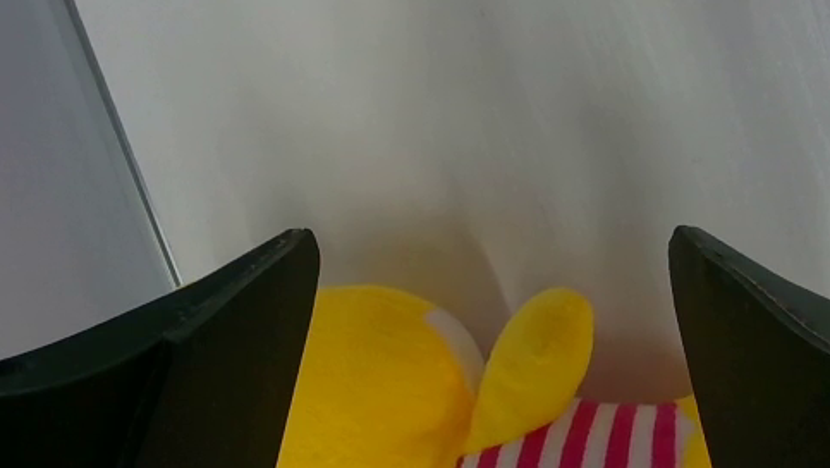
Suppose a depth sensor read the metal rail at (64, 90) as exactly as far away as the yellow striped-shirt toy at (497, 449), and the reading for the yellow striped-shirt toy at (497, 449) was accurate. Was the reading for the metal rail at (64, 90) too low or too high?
too low
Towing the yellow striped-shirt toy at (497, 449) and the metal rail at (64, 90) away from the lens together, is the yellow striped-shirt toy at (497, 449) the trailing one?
yes
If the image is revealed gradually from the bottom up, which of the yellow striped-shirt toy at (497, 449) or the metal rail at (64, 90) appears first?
the yellow striped-shirt toy
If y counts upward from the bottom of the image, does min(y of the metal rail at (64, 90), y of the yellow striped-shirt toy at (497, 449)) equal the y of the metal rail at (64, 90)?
no
